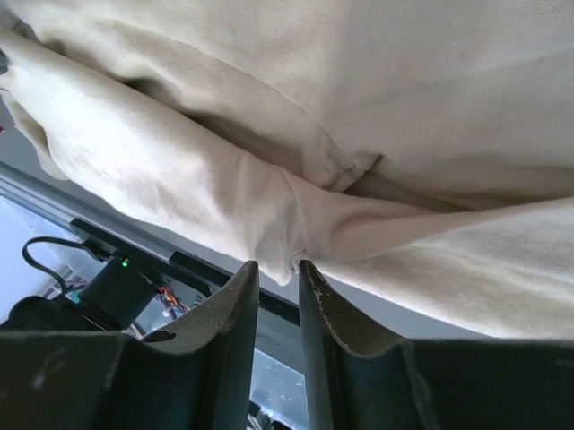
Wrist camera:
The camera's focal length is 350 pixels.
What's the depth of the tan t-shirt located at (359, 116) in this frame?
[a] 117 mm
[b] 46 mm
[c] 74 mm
[a] 117 mm
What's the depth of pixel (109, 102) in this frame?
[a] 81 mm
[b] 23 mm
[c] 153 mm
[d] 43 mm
[c] 153 mm
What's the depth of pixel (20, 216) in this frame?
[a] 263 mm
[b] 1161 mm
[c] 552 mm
[c] 552 mm
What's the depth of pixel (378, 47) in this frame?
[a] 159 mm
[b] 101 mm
[b] 101 mm
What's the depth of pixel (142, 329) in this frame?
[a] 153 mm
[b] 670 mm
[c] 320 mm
[b] 670 mm
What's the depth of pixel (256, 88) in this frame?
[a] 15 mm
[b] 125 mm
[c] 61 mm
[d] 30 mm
[b] 125 mm
